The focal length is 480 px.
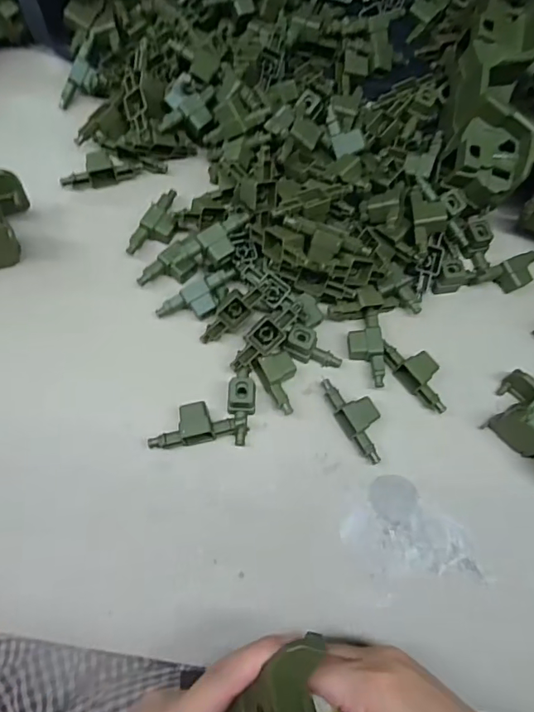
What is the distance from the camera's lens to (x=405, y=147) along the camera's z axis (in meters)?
0.430

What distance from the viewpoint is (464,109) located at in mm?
393

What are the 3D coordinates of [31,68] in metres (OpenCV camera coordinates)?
(-0.229, -0.280, 0.475)

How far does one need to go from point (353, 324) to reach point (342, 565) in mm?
178

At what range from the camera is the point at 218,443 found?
346 millimetres

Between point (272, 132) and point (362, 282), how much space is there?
0.137 m

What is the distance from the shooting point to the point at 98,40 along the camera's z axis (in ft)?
1.457

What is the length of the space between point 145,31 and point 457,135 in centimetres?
29.7

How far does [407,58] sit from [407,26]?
0.124 feet

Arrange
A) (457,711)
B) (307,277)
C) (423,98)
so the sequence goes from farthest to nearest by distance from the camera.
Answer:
(423,98) > (307,277) > (457,711)

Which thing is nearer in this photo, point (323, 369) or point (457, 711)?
point (457, 711)

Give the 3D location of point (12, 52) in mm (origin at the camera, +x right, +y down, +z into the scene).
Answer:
(-248, -297, 477)

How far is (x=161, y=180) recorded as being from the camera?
0.427 m

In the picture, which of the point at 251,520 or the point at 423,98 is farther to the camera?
the point at 423,98

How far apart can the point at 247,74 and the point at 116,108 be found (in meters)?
0.117

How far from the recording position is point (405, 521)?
342 millimetres

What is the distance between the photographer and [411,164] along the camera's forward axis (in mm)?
412

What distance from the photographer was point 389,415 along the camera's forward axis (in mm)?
362

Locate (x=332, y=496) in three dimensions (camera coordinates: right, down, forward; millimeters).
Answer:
(46, 100, 343)

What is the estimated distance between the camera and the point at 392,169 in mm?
378

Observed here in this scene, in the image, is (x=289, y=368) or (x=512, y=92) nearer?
(x=289, y=368)

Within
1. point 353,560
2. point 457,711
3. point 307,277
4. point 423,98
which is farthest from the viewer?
point 423,98

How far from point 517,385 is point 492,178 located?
6.39 inches
